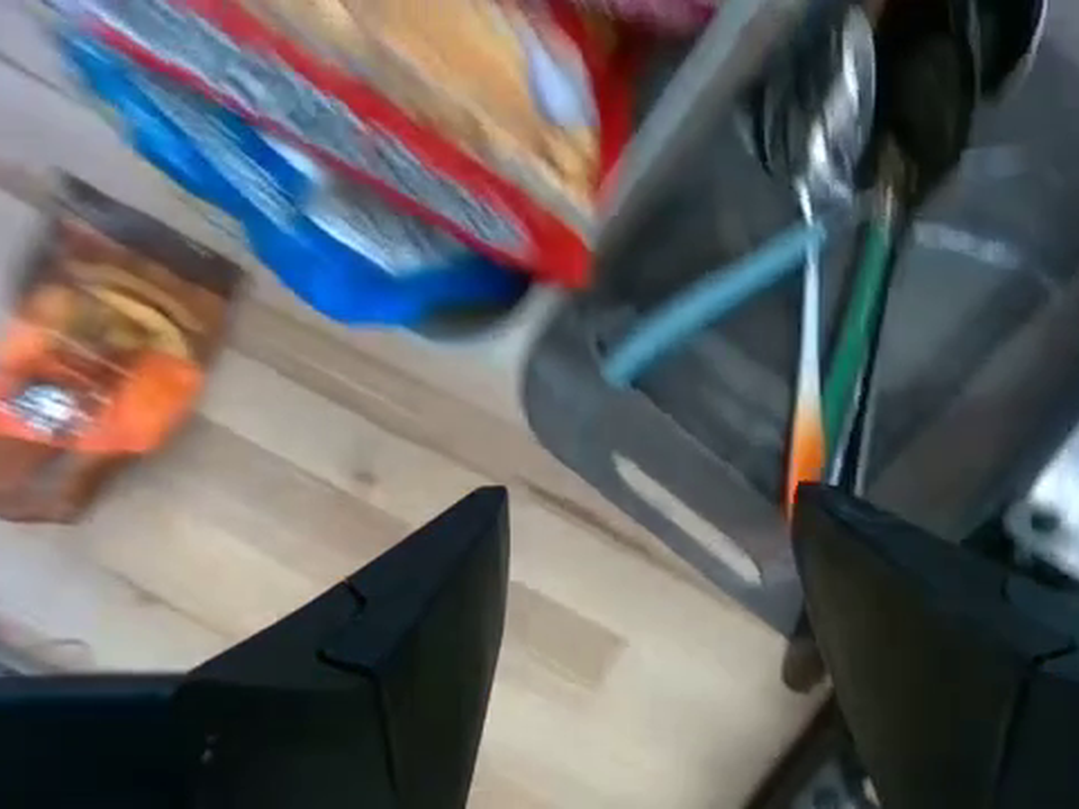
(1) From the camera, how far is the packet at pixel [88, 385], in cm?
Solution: 26.8 cm
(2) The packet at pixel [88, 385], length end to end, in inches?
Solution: 4.7 in
